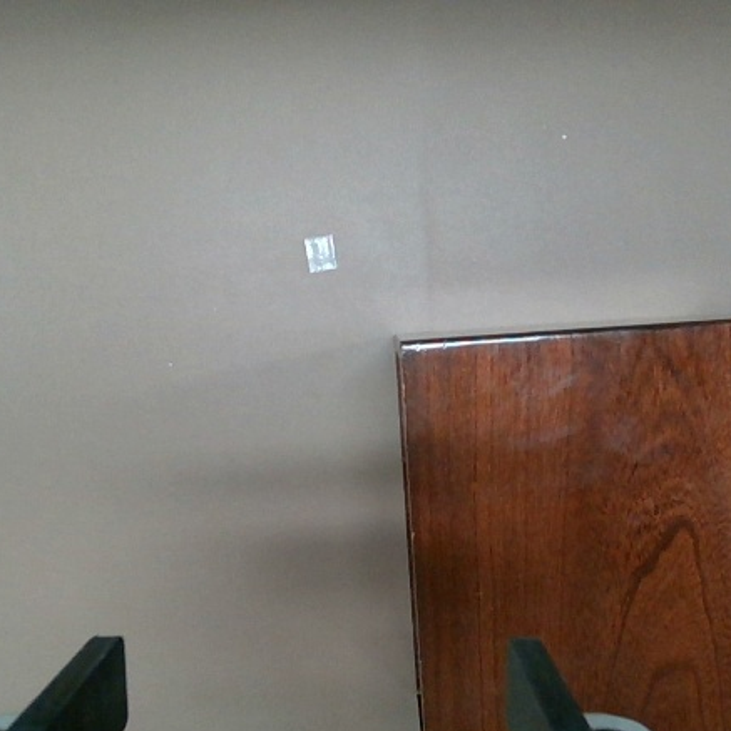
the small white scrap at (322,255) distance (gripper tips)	44.5 cm.
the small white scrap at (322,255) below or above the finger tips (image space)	Above.
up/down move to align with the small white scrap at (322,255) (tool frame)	16.0 cm up.
